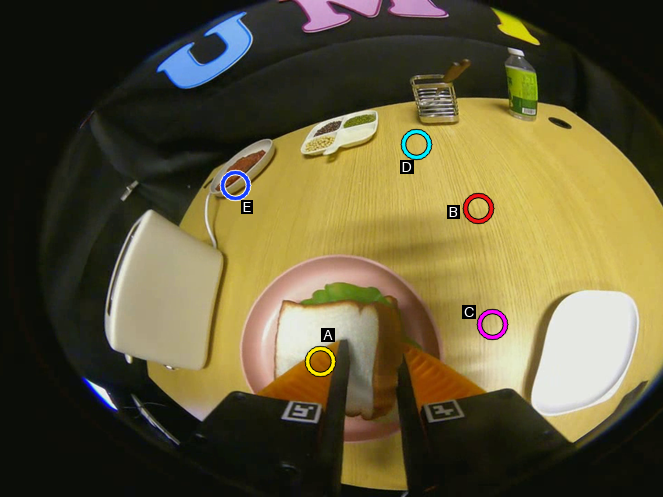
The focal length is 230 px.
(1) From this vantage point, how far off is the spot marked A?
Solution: 117 millimeters
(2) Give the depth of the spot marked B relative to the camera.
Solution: 209 millimeters
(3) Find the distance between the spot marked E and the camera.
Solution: 450 millimeters
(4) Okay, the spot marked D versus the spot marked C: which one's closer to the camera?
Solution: The spot marked C
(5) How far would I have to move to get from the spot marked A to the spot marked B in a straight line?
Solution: 232 millimeters
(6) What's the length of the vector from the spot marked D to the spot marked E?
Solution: 374 millimeters
